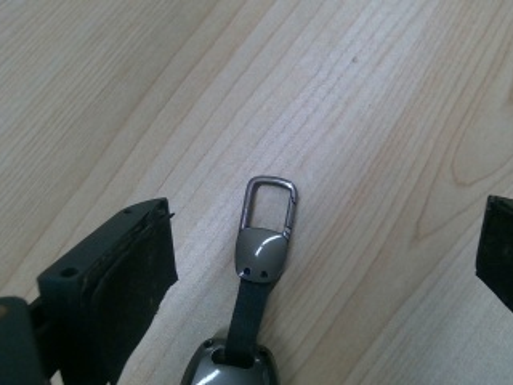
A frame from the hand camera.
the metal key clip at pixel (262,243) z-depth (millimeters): 137
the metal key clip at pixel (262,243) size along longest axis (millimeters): 43
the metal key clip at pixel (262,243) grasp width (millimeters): 20
